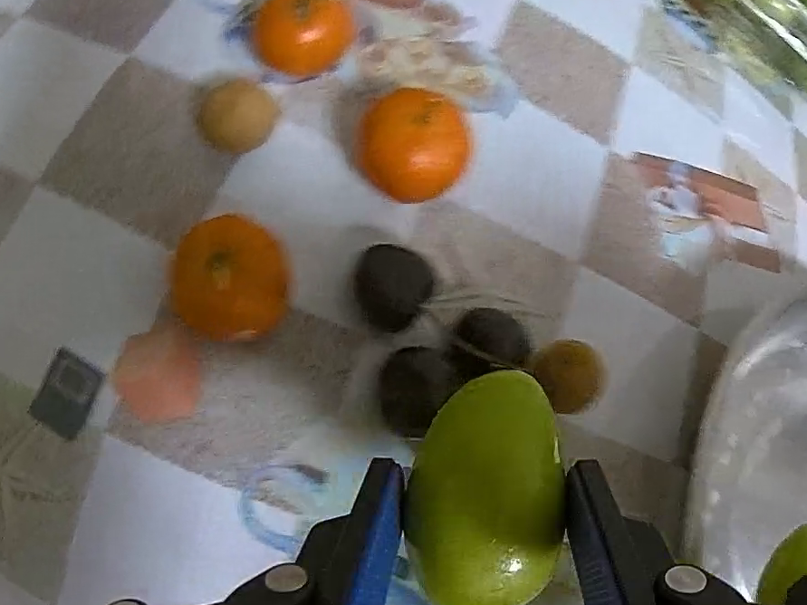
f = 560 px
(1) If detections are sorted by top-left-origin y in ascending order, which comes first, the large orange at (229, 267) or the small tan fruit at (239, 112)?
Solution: The small tan fruit
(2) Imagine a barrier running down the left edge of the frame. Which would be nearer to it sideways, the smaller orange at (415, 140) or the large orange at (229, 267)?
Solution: The large orange
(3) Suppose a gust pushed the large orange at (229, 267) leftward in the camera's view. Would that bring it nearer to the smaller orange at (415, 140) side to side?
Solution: No
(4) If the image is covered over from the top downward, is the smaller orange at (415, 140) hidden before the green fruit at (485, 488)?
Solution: Yes
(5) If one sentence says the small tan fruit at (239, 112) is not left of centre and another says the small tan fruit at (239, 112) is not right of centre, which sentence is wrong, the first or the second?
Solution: The first
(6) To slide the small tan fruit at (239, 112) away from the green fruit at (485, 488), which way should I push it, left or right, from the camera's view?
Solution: Left
